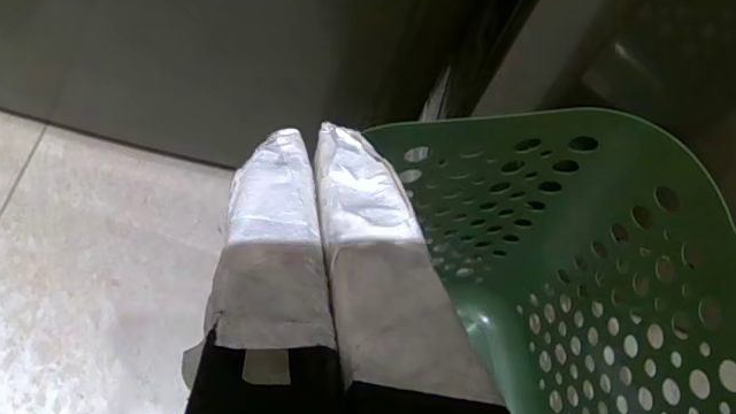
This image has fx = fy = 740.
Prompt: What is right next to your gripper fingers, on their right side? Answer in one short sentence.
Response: A green plastic basket is next to the right side of your gripper fingers.

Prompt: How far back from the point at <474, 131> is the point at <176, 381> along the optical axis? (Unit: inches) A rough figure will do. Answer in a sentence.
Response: Along the optical axis, the point at <176, 381> is offset behind the point at <474, 131> by 7 inches.

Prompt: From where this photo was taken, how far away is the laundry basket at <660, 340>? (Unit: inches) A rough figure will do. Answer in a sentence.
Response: The picture puts the laundry basket at <660, 340> at a depth of 23 inches.

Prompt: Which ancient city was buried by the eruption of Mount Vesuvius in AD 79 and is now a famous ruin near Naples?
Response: Pompeii

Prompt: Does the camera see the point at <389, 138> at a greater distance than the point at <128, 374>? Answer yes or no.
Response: No.

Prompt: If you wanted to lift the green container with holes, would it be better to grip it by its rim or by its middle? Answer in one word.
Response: Rim

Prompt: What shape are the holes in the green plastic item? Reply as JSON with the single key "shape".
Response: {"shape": "oval"}

